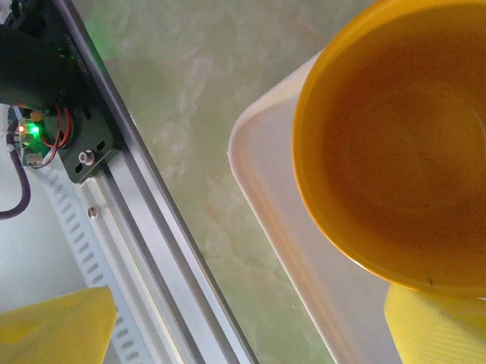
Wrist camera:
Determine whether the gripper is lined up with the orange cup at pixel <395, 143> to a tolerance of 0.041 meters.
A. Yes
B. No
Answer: B
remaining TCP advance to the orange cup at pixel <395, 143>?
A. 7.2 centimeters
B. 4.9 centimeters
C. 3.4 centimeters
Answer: A
